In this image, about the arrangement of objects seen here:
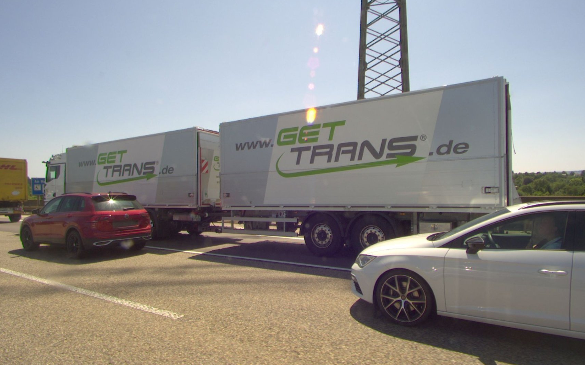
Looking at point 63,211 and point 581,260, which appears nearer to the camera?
point 581,260

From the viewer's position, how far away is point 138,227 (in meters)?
8.95

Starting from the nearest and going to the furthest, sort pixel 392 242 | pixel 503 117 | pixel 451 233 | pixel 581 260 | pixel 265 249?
pixel 581 260, pixel 392 242, pixel 451 233, pixel 503 117, pixel 265 249

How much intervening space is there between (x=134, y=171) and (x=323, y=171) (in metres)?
7.75

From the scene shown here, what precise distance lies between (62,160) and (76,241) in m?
9.09

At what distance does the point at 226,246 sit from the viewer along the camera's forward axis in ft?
33.9

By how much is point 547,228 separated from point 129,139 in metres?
12.8

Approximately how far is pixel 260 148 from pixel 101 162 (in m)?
8.19

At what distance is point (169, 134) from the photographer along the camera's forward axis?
11334mm

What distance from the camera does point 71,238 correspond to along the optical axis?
8.51m

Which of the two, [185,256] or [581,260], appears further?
[185,256]

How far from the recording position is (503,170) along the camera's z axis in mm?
6326

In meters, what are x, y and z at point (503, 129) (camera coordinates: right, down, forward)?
(3.96, -0.96, 6.33)

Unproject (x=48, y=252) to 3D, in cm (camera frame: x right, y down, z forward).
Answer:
(-674, 187, 935)

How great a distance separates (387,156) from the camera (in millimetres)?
7480

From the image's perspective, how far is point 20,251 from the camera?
9.56 m

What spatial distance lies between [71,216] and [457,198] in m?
9.21

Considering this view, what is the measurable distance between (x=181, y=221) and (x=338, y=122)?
6841 millimetres

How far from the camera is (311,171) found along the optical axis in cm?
851

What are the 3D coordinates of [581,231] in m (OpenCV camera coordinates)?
(2.72, 0.45, 3.12)

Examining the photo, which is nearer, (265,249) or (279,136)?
(279,136)

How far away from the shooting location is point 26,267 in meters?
7.45

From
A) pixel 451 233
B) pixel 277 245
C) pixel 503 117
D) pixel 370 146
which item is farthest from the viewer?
pixel 277 245
